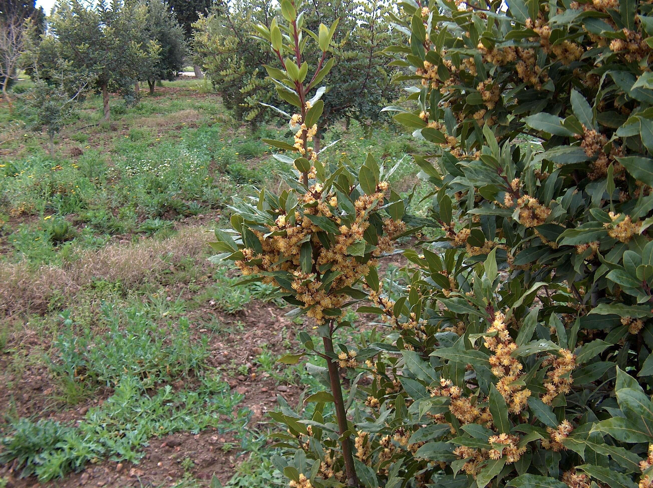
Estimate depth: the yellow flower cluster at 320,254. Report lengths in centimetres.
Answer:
~100.1 centimetres
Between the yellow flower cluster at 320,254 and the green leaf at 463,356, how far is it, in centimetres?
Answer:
~26.4 centimetres
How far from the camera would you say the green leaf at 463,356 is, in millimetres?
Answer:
~884 millimetres
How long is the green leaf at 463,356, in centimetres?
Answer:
~7.7 centimetres
